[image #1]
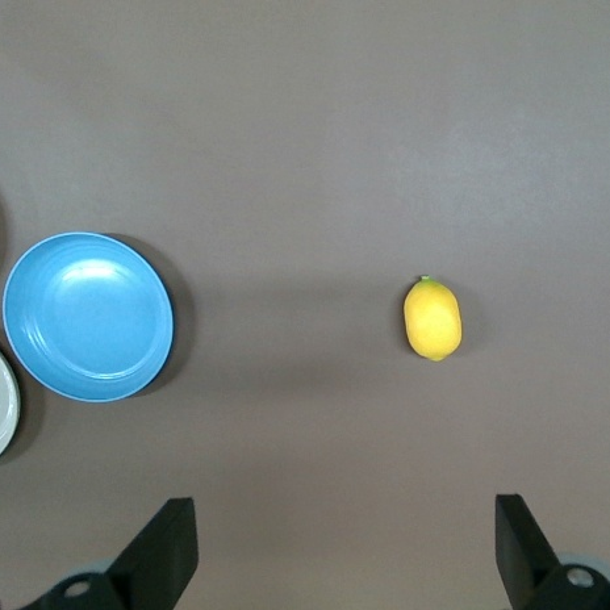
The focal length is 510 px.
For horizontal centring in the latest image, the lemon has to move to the left.
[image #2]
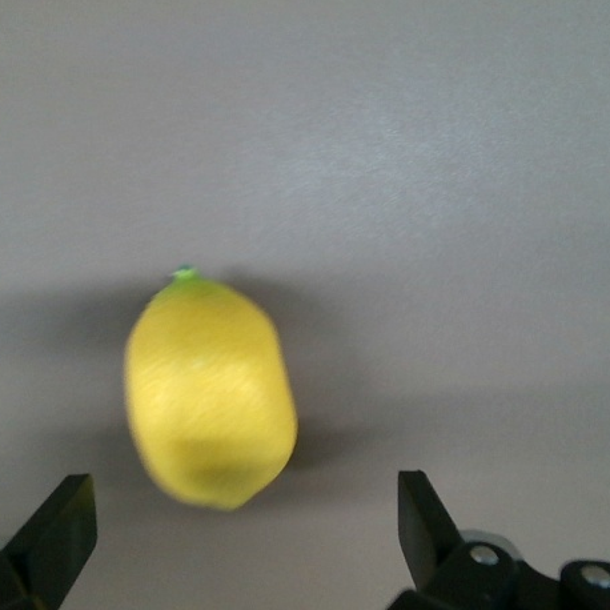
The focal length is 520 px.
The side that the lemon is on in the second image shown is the left.
